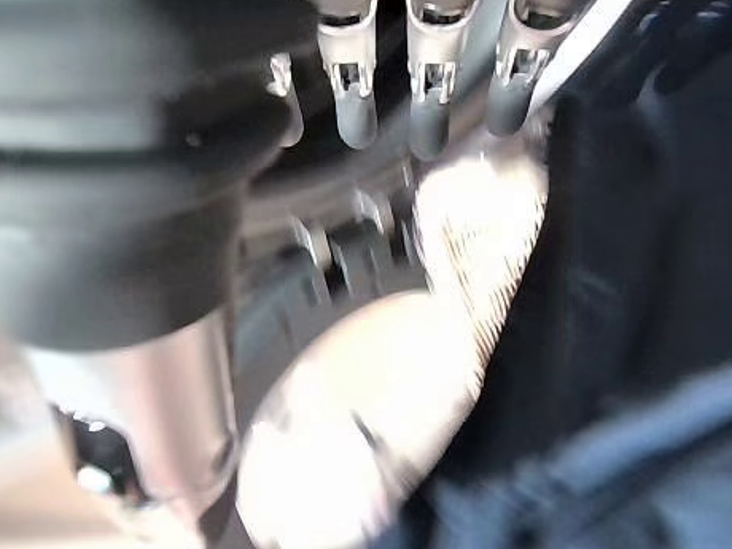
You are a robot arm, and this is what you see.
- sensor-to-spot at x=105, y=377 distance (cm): 8
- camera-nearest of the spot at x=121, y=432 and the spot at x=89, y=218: spot at x=89, y=218
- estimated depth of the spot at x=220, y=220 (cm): 7
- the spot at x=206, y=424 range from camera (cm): 10
